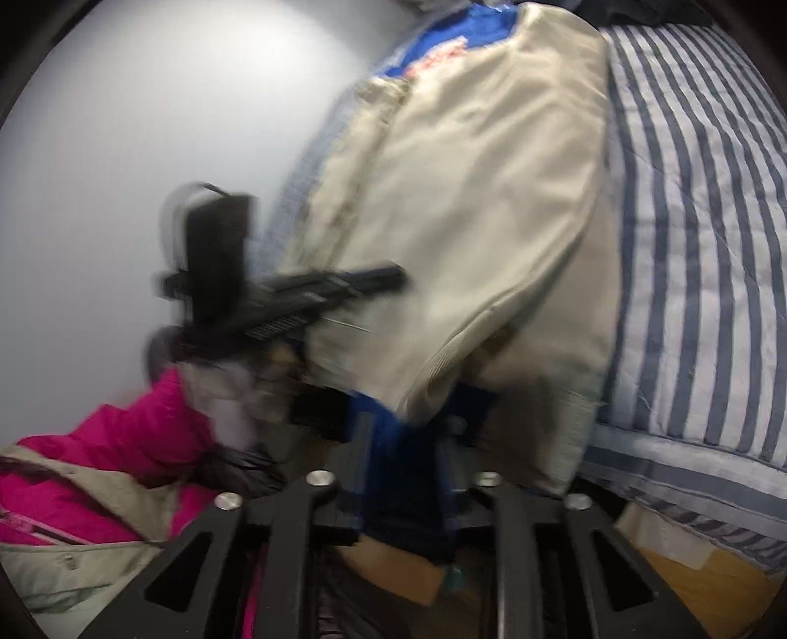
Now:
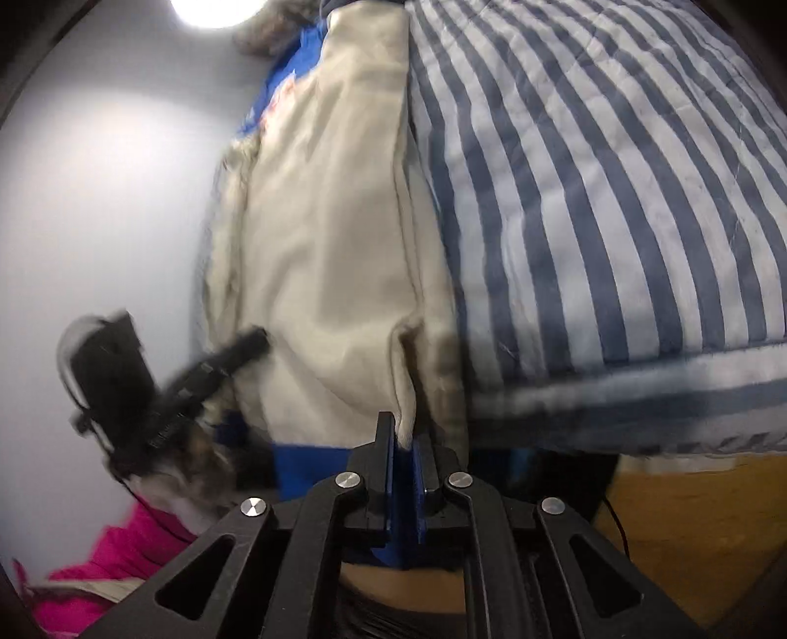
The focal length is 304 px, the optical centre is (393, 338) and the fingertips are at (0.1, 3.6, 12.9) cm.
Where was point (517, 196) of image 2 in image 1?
[685, 280]
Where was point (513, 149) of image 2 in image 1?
[691, 239]
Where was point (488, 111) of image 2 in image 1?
[678, 192]
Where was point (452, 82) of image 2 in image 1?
[651, 143]
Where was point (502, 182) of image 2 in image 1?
[677, 261]
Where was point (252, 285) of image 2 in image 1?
[366, 227]
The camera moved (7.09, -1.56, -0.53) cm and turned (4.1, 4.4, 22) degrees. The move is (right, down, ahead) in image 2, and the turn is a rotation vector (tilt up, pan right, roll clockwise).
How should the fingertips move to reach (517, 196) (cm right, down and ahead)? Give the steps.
In image 1: (685, 280)
Lens distortion: too large to triangulate
Estimated depth: about 11.0 cm
Right of the camera: about 5.2 cm
Down from the camera: about -6.0 cm
From the fingertips = (right, down, depth) - fingertips = (5.2, -6.0, 11.0) - (0.1, 3.6, 12.9) = (5.1, -9.6, -1.9) cm
Between the fingers? no
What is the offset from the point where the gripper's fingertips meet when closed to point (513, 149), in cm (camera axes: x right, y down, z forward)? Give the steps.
In image 1: (691, 239)
Lens distortion: too large to triangulate
Estimated depth: about 11.1 cm
Right of the camera: about 5.5 cm
Down from the camera: about -8.7 cm
From the fingertips = (right, down, depth) - fingertips = (5.5, -8.7, 11.1) - (0.1, 3.6, 12.9) = (5.4, -12.3, -1.8) cm
Between the fingers? no
